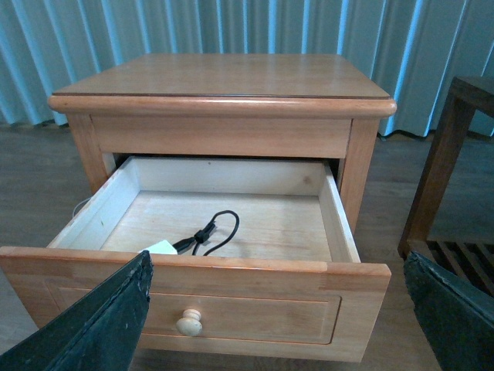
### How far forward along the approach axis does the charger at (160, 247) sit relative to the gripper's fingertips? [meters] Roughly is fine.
0.24 meters

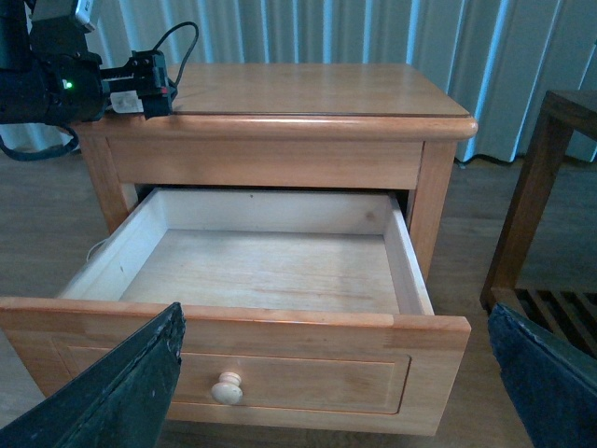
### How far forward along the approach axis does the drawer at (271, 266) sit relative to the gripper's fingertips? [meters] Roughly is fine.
0.32 meters

